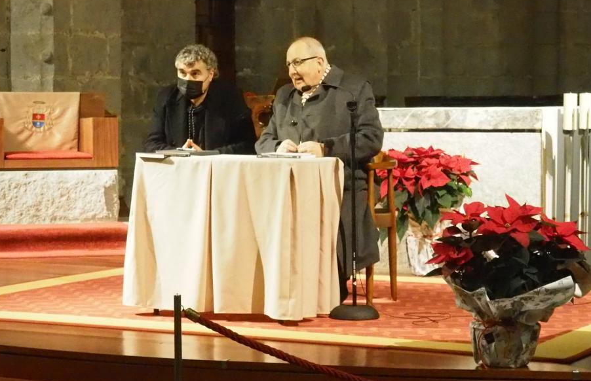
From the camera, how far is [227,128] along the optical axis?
38.0 ft

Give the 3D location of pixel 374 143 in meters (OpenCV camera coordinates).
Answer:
(0.36, -0.21, 10.53)

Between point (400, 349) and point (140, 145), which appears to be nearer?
point (400, 349)

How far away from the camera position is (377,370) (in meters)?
7.94

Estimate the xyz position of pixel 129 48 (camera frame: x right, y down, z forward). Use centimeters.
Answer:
(-143, -122, 1976)

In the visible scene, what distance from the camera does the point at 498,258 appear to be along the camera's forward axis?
779cm

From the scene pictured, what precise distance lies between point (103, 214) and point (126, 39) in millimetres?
3932

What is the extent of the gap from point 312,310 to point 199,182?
73cm

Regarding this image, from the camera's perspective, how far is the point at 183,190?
32.6 feet

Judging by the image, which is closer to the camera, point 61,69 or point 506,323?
point 506,323

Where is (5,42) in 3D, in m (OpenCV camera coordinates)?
(-2.19, -1.12, 17.38)

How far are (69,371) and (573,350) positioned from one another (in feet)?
6.16

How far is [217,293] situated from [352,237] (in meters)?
0.76

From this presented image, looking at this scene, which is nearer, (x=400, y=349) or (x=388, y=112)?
(x=400, y=349)

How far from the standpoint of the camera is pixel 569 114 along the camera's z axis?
1259cm

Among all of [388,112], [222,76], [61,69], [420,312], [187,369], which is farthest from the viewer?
[222,76]

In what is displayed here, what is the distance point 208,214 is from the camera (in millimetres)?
9810

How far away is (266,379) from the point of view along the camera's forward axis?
26.7 feet

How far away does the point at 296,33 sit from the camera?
2184 cm

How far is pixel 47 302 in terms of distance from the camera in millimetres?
10969

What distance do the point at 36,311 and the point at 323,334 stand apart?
66.9 inches

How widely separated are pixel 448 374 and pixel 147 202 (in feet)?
8.86

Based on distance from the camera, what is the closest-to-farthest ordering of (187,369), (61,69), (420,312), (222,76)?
(187,369) < (420,312) < (61,69) < (222,76)
